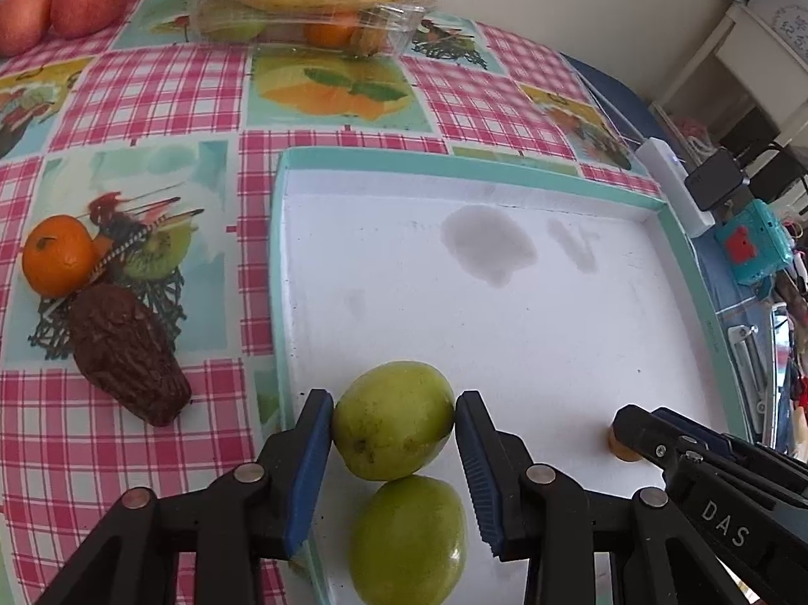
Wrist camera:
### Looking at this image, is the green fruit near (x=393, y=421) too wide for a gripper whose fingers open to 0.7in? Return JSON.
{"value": true}

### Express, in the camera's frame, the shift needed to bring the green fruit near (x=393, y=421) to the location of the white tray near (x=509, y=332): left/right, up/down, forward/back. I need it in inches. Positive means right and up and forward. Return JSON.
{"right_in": 2.3, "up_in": 0.7, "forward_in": 3.0}

